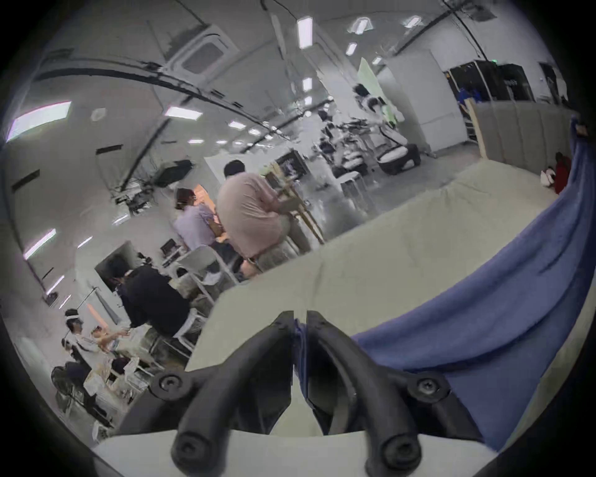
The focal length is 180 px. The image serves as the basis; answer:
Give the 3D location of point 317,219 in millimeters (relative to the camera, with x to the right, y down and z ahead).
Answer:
(297, -312, 2749)

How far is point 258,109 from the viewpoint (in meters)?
6.25

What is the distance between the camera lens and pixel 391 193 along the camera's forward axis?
204.2 centimetres

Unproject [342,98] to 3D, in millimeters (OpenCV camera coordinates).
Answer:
(1342, -4277, 4174)

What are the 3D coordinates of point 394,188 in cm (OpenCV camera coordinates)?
(128.3, -67.6, 209.4)

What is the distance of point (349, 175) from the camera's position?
1.99 meters

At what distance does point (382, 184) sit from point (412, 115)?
4.581ft

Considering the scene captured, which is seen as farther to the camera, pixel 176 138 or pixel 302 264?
pixel 176 138

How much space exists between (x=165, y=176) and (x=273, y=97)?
17.491ft

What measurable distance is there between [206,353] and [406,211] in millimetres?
1158

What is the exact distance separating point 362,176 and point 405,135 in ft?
4.18

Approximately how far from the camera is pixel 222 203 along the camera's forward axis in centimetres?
123.8

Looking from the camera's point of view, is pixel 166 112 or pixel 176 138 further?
pixel 176 138

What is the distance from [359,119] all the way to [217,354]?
297.2cm

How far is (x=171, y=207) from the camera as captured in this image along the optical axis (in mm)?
5969

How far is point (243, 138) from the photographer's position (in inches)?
266.32

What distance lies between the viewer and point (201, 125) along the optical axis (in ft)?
17.40

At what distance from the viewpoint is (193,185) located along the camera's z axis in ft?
19.78

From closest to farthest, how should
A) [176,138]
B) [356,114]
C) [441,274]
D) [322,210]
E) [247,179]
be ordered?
[441,274] → [247,179] → [322,210] → [356,114] → [176,138]

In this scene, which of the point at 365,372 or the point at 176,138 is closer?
the point at 365,372

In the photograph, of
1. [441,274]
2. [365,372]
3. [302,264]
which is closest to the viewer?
[365,372]

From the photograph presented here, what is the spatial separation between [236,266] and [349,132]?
3018 millimetres

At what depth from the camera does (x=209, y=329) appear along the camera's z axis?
80.9 centimetres
